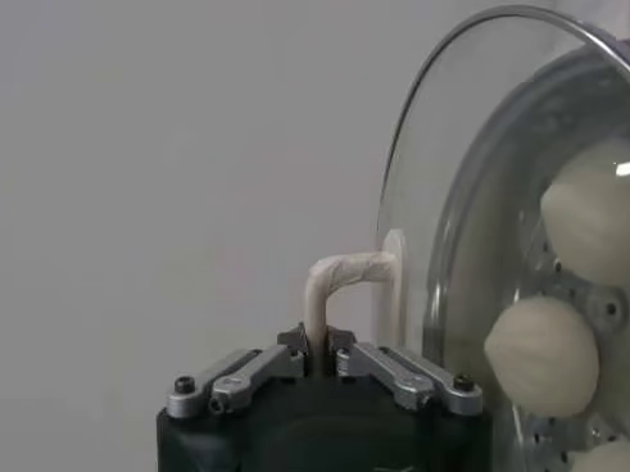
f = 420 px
Estimate how far from the lens pixel (x=144, y=367) is. Round it. Answer: 20in from the camera.
Estimate how far from the lens pixel (x=340, y=305) is. Round it. Answer: 21in from the camera.
Estimate how far from the lens pixel (x=259, y=145) is. Round it. Answer: 20in from the camera.
Estimate how far from the lens pixel (x=262, y=49) is. Round it. Answer: 20in from the camera.
